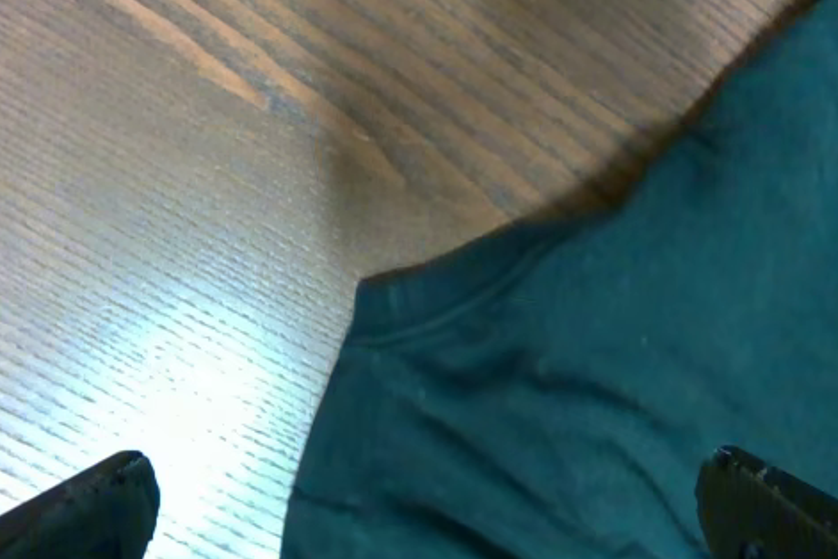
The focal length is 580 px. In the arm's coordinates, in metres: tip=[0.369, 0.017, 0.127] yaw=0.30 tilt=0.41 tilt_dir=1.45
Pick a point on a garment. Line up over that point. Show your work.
Garment: at (755, 312)
Spot straight below the gripper: (367, 330)
Error right in the image ~ 0.170 m
Error up in the image ~ 0.006 m
Image right, in the arm's axes = (cos(yaw), sin(yaw)) = (cos(0.30), sin(0.30)) = (0.955, 0.296)
Image up, in the arm's axes = (-sin(yaw), cos(yaw)) = (-0.296, 0.955)
Move = error right * image right + error up * image up = 0.170 * (0.955, 0.296) + 0.006 * (-0.296, 0.955) = (0.161, 0.056) m
New position = tip + move = (0.369, 0.017) + (0.161, 0.056) = (0.530, 0.073) m
Length of the move = sqrt(0.161**2 + 0.056**2) = 0.170 m
Lined up already (within 0.02 m)? 0.170 >= 0.02, so no
